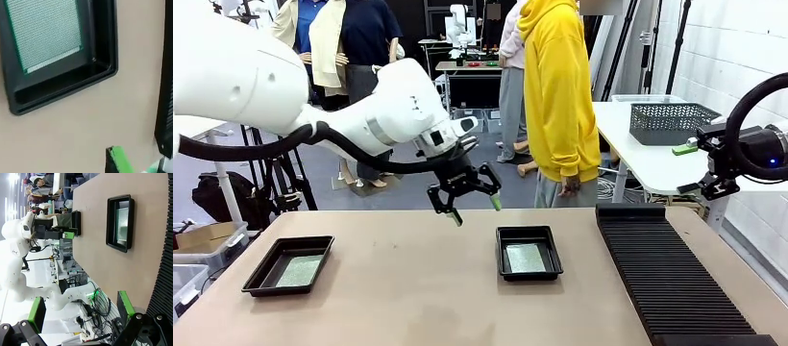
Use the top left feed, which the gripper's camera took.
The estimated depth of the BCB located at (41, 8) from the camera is 0.27 meters.
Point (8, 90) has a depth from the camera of 0.25 meters.
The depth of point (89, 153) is 0.40 meters.
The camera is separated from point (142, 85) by 0.42 meters.
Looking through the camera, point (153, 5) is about 0.38 meters away.
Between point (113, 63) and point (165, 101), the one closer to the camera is point (113, 63).
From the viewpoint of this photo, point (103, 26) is 0.31 meters away.
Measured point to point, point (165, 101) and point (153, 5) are 0.16 meters apart.
